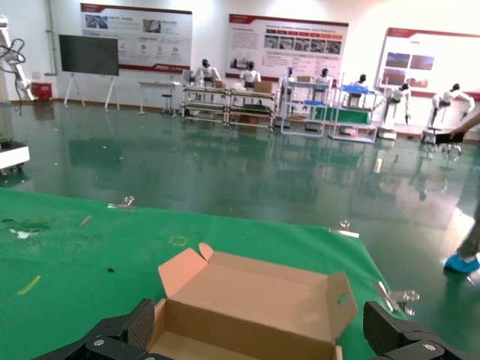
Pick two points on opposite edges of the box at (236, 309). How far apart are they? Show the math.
Actual size ~ 25.2 cm
Edges: (166, 299), (346, 327)
Size in pixels = sqrt((346 - 166)**2 + (327 - 299)**2) = 182 px
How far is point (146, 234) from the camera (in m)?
0.681
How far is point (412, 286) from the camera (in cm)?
158.4
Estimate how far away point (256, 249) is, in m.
0.665
